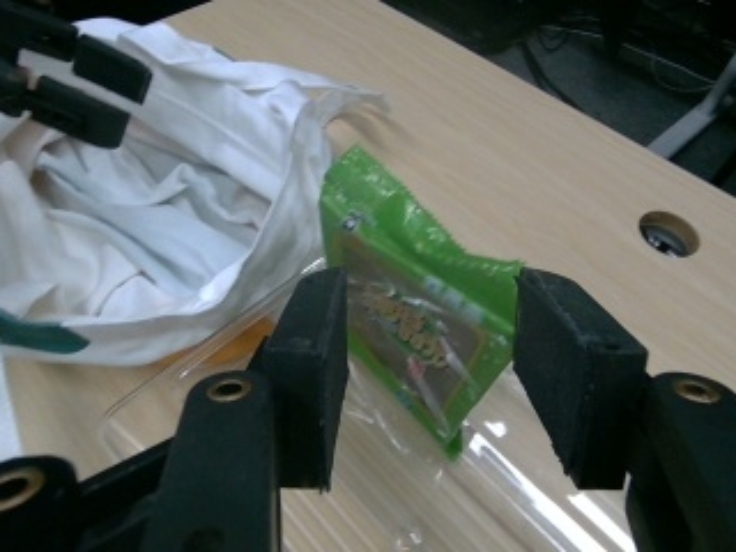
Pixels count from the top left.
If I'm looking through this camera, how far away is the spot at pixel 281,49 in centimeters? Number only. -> 53.3
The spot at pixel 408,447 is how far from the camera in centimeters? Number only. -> 29.7
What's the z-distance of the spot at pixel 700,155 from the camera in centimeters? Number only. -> 132.3
